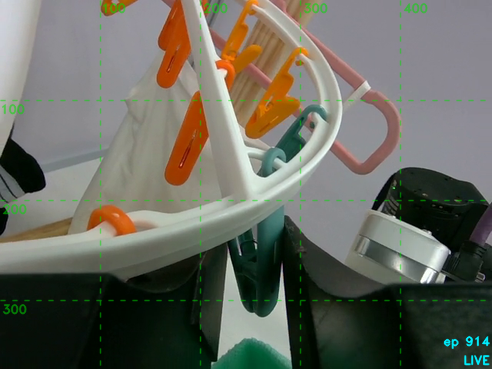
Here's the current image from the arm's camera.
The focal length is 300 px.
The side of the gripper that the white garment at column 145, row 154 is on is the left.
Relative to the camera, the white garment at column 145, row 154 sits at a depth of 17 inches.
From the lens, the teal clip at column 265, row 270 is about 5 inches away.
